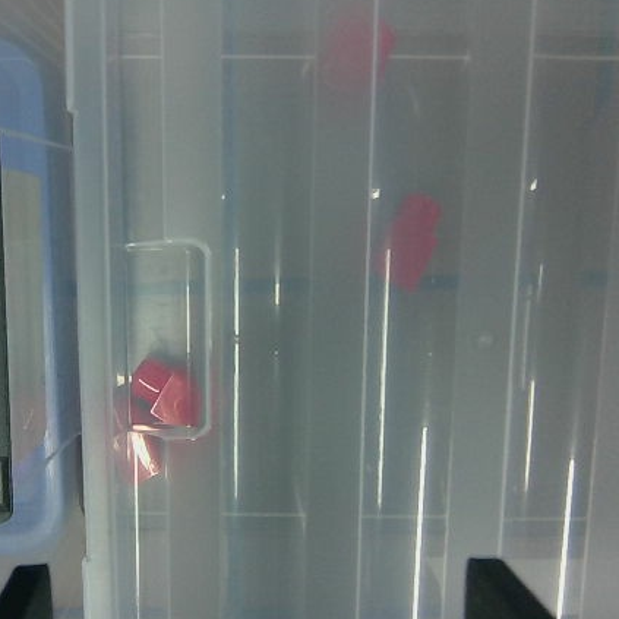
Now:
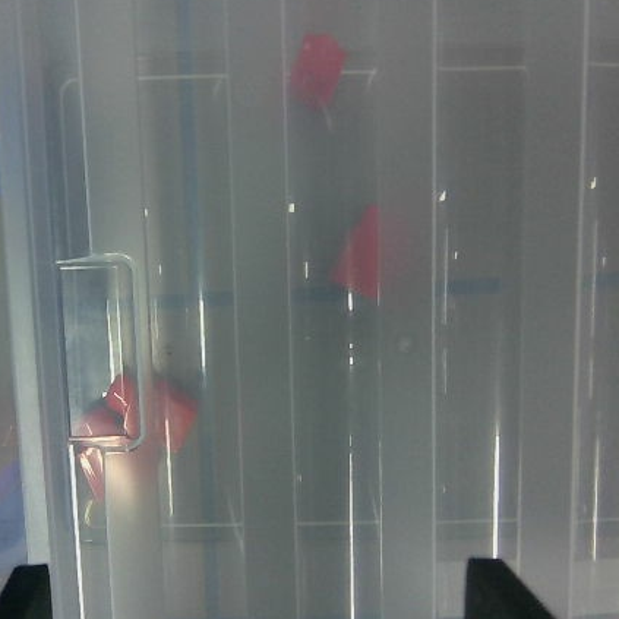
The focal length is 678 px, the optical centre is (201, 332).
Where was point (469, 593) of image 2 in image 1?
on the gripper
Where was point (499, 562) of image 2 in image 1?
on the gripper
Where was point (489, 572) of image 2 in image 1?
on the gripper
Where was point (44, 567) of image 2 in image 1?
on the gripper
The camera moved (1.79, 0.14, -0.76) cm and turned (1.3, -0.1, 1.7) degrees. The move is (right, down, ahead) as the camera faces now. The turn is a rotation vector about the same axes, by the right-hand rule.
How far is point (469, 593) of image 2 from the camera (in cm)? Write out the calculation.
Same point in image 1: it moves with the camera, so can't triangulate
Depth by eye: about 14.4 cm
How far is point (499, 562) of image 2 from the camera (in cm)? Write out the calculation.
Same point in image 1: it moves with the camera, so can't triangulate
Depth by eye: about 14.1 cm
